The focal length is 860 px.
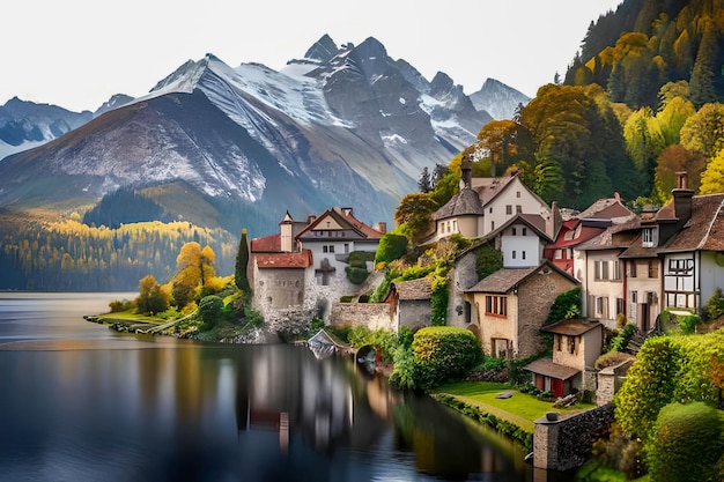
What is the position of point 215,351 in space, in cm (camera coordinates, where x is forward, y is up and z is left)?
(7706, -999, 1316)

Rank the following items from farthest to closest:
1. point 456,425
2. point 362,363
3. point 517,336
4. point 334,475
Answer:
point 362,363 > point 517,336 > point 456,425 > point 334,475

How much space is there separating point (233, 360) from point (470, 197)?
81.6 ft

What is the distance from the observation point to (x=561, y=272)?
50188 mm

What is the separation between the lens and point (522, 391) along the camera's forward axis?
4638 centimetres

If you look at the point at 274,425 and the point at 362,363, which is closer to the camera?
the point at 274,425

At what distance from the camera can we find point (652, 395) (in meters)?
31.8

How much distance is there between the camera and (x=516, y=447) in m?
36.7

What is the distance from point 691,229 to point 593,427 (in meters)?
12.7

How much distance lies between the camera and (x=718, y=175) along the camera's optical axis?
70625 mm

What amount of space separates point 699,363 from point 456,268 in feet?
93.4

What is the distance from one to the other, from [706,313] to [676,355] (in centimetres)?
724

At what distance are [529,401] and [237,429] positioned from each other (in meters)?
14.7

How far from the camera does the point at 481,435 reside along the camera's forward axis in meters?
39.5

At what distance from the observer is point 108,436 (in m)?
40.6

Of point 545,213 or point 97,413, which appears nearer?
point 97,413

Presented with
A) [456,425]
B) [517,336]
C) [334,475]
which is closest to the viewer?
[334,475]

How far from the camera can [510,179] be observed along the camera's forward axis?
249 ft

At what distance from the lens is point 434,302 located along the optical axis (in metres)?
59.5

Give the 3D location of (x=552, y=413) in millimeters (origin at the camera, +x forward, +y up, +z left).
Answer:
(33562, -6752, -7454)

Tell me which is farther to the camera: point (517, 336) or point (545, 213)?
point (545, 213)

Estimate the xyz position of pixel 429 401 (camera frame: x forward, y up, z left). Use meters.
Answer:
(48.84, -9.17, -3.86)

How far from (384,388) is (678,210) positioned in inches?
846
